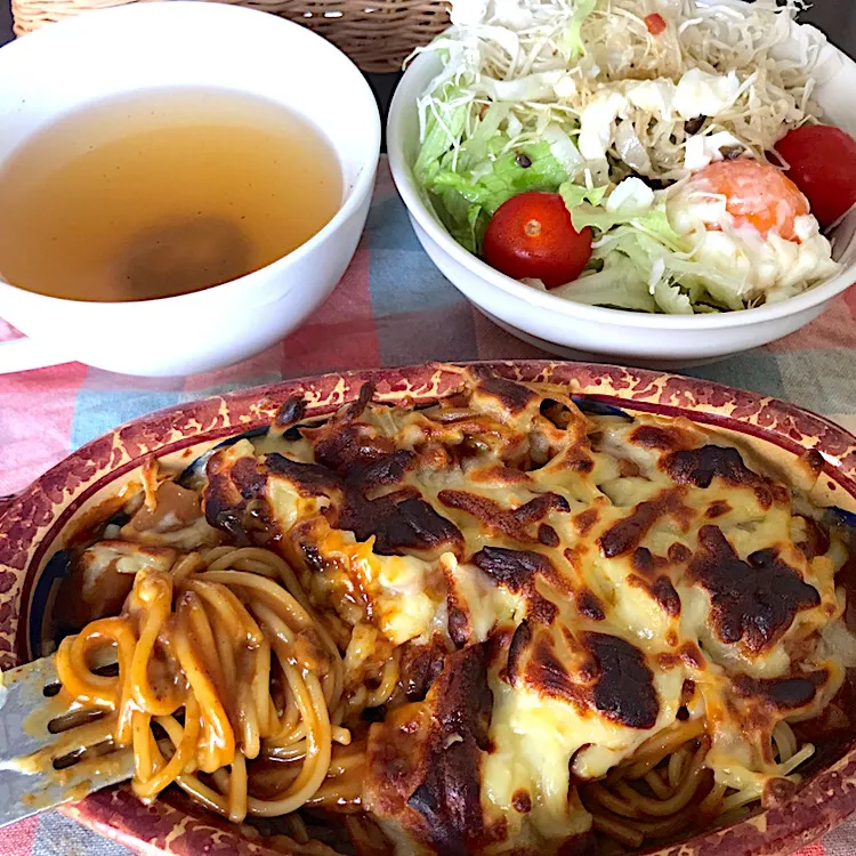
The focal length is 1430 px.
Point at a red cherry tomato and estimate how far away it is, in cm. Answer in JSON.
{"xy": [536, 240], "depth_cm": 39.0}
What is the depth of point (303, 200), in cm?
39.9
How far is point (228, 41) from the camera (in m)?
0.413
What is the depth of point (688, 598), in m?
0.310
